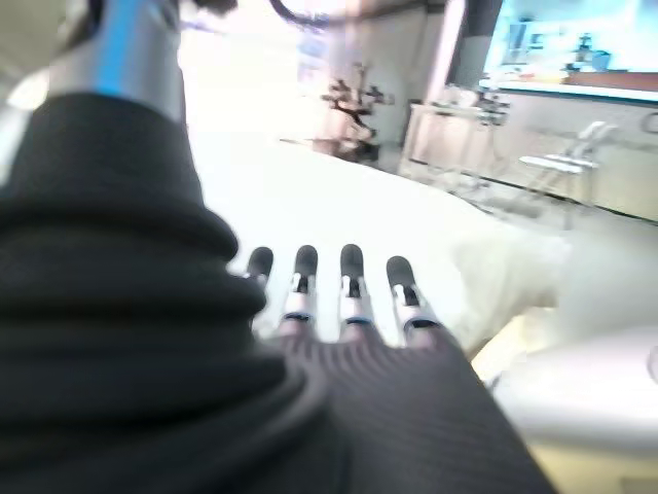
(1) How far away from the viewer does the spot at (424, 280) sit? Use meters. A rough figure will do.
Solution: 0.63 m
